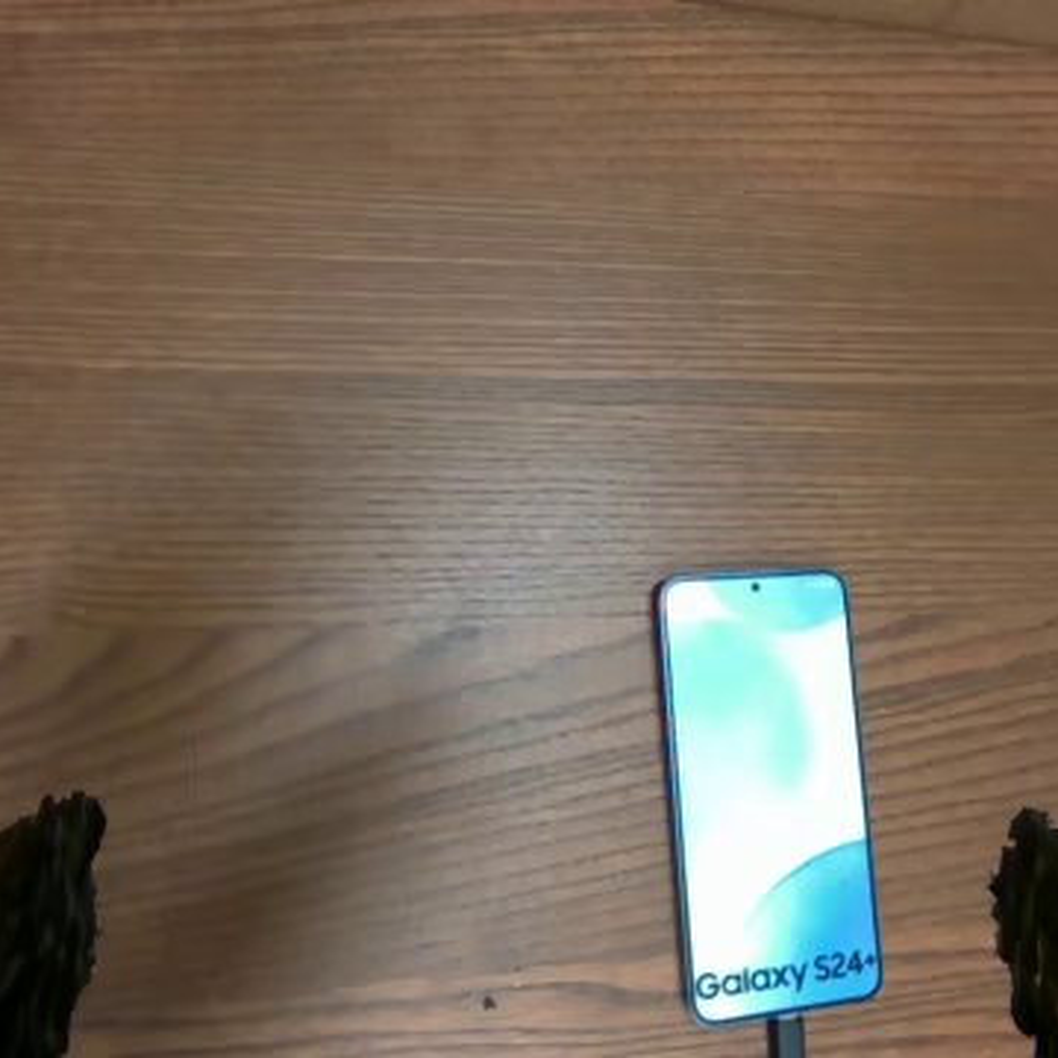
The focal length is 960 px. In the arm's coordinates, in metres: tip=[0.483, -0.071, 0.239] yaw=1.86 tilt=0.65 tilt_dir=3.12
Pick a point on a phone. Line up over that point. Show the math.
Phone: at (780, 930)
Going straight down, the gripper lands at: (388, 737)
Offset right in the picture ≈ 0.140 m
Offset up in the picture ≈ -0.068 m
Picture right, in the arm's axes = (cos(yaw), sin(yaw)) = (cos(1.86), sin(1.86)) = (-0.285, 0.958)
Picture up, in the arm's axes = (-sin(yaw), cos(yaw)) = (-0.958, -0.285)
Move = offset right × picture right + offset up × picture up = 0.140 × (-0.285, 0.958) + (-0.068) × (-0.958, -0.285) = (0.025, 0.154) m
Goal = tip + move = (0.483, -0.071) + (0.025, 0.154) = (0.508, 0.083) m
Distance to move = √(0.025² + 0.154²) = 0.156 m
Lined up to begin with (within 0.02 m)? 0.156 ≥ 0.02, so no
